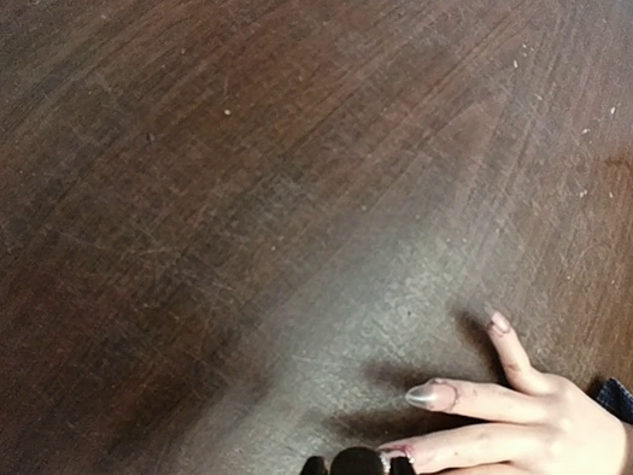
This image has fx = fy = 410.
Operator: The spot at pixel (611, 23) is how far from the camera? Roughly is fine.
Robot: 11 inches
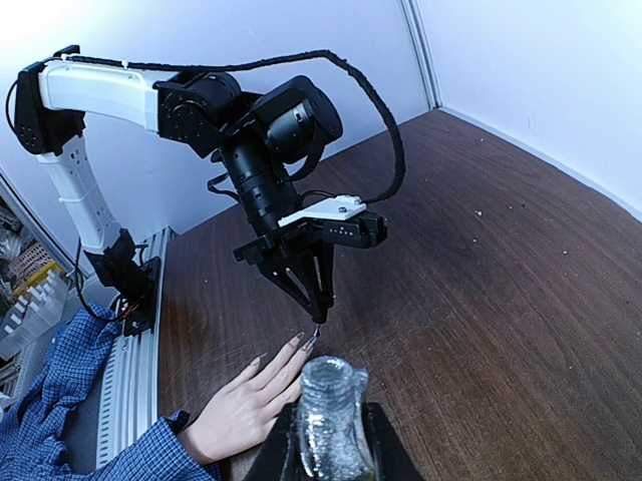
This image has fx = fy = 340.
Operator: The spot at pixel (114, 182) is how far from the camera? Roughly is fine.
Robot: 26 inches
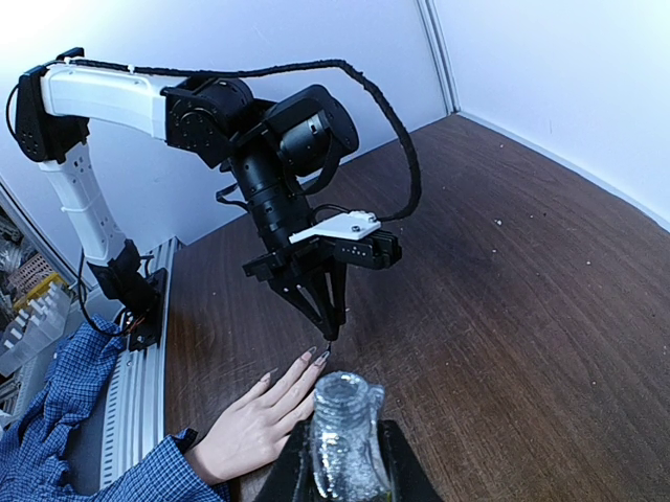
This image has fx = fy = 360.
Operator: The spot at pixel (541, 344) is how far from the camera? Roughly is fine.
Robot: 12 inches
